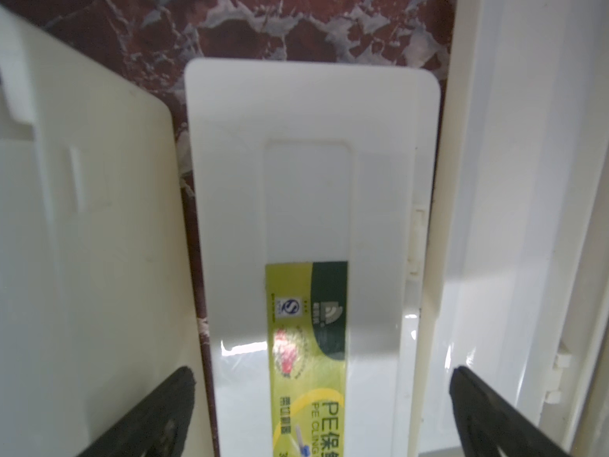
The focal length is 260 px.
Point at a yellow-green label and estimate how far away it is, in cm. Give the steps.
Pixel: (308, 288)
Edge pixels: (269, 364), (345, 364)
Size in pixels = 345 - 269 = 76 px
True size ≈ 3.0 cm
Distance from the camera = focal length × true size / size in pixels = 260 × 3.0 / 76 = 10.3 cm
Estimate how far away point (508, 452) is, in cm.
6.7
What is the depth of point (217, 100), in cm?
8.0
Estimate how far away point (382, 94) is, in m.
0.084
